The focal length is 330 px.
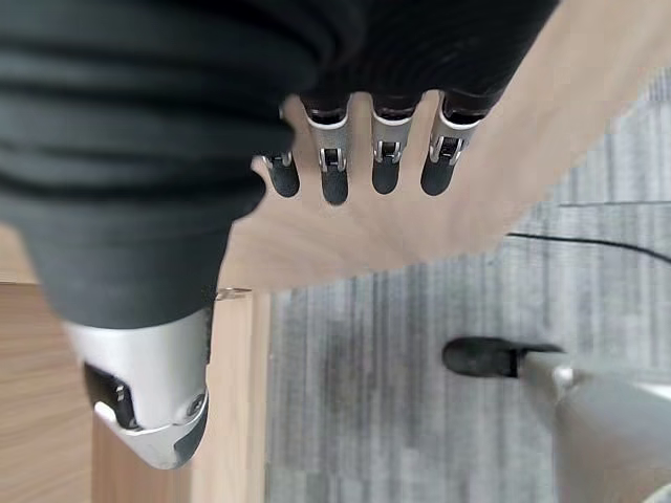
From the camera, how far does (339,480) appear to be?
0.617 m

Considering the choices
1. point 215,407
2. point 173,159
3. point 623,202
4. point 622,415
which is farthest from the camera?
point 215,407

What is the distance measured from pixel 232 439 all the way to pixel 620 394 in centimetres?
58.3

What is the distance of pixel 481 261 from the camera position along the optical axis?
1.828 feet

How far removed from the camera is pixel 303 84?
0.211ft

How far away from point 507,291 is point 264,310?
41.9 cm

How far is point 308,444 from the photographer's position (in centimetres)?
63.9

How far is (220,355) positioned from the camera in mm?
632

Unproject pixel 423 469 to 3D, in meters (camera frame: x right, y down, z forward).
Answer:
(0.180, 0.352, 0.572)

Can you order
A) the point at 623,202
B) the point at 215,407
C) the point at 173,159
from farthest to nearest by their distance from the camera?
the point at 215,407 > the point at 623,202 > the point at 173,159

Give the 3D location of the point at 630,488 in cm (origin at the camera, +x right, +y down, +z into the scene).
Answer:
(17.1, 12.2, 17.6)

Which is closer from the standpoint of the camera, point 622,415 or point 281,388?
point 622,415

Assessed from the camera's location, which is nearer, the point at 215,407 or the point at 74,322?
the point at 74,322

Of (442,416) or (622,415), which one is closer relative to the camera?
(622,415)

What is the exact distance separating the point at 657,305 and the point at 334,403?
20.98 inches

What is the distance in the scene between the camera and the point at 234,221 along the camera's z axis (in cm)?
6.5

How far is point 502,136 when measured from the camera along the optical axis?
0.153m

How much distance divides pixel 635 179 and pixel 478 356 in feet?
1.183

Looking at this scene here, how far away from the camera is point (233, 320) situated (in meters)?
0.627

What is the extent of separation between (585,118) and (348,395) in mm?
568

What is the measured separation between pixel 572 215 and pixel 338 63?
1.980 feet

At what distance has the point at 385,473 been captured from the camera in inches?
23.29

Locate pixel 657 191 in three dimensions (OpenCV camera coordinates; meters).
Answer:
(0.511, -0.113, 0.492)
